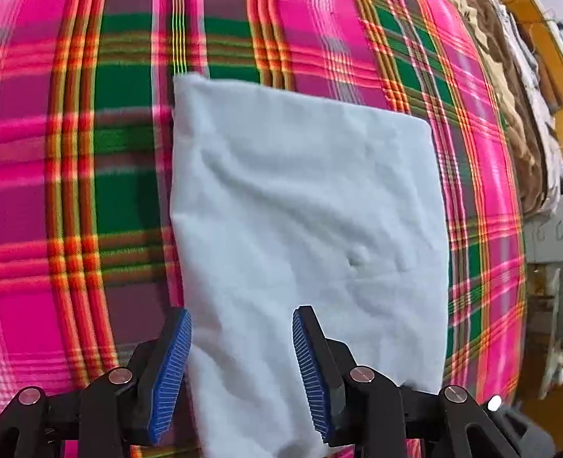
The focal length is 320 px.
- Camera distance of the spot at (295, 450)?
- 189 mm
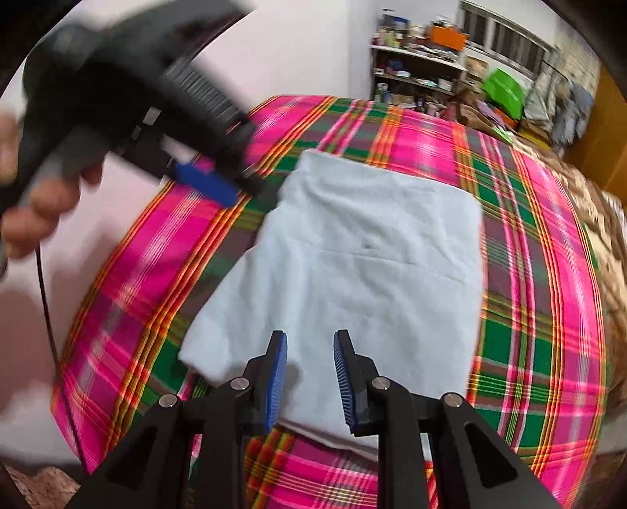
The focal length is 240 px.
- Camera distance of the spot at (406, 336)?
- 161 mm
